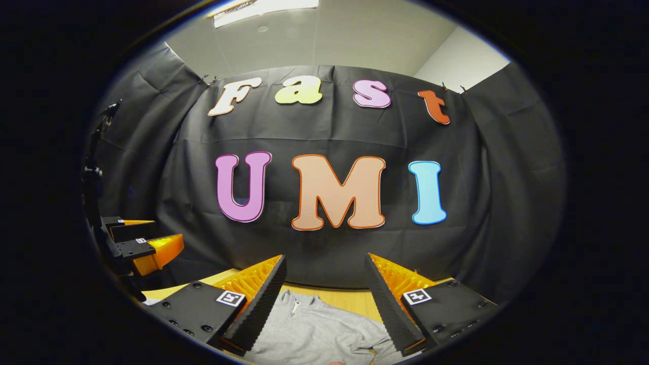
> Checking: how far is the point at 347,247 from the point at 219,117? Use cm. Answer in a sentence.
Taking depth into account, the point at 347,247 and the point at 219,117 are 96.9 cm apart.
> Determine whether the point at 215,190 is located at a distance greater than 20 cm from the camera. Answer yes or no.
Yes
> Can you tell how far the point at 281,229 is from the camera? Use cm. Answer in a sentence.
The point at 281,229 appears at a camera distance of 61.0 cm.
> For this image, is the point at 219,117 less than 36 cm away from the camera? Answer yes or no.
No
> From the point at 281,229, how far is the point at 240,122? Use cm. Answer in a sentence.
The real-world distance between the point at 281,229 and the point at 240,122 is approximately 60.7 cm.
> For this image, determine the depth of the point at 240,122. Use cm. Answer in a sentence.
Seen from the camera, the point at 240,122 lies at a depth of 66.6 cm.
